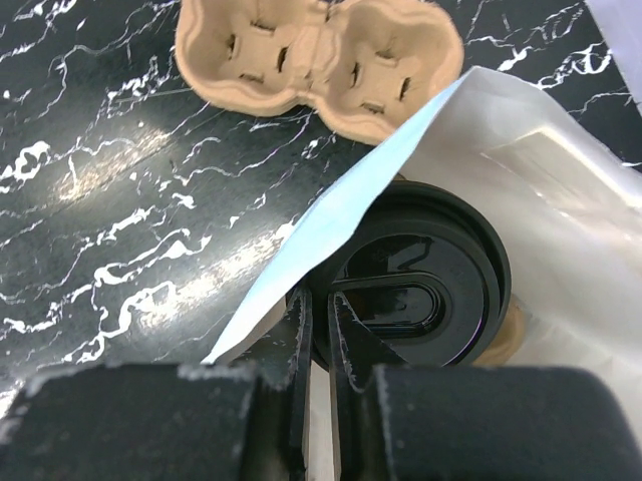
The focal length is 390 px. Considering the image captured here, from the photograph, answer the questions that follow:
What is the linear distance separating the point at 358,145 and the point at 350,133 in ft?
0.209

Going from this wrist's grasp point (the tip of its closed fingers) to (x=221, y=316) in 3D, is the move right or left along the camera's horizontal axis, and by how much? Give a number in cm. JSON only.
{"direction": "left", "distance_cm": 10.0}

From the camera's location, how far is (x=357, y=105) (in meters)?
0.338

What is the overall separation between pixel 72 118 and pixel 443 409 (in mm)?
435

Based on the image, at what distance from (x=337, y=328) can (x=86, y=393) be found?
7.3cm

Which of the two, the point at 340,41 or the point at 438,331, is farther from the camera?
the point at 340,41

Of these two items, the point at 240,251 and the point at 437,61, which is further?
the point at 240,251

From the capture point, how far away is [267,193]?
14.72 inches

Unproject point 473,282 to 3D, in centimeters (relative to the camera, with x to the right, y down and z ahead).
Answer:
(5.5, 1.4, 14.3)

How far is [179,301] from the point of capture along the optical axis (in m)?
0.384

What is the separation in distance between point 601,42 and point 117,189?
476 mm

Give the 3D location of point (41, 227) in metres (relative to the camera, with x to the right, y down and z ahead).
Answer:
(-0.273, -0.016, 0.375)

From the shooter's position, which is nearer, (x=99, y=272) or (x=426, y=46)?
(x=426, y=46)

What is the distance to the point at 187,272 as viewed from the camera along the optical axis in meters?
0.381

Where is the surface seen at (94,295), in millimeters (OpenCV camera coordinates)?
(-226, 50, 382)

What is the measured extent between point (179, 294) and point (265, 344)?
32.0 centimetres

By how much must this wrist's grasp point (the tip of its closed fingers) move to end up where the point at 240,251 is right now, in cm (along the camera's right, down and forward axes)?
(-8.0, -1.3, 23.0)

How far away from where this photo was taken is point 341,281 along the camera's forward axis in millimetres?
141

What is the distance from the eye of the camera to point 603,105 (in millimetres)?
369

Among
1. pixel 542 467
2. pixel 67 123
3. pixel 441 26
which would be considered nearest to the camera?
pixel 542 467

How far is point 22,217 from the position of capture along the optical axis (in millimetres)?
374

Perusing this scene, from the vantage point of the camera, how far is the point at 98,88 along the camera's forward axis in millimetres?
362

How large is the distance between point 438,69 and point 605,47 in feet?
0.637

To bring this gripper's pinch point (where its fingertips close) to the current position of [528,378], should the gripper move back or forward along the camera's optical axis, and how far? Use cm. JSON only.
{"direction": "back", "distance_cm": 11.6}

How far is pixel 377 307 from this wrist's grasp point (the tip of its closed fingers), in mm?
22

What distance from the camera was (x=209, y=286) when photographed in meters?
0.382

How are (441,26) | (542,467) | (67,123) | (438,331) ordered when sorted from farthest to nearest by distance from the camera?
(67,123) → (441,26) → (438,331) → (542,467)
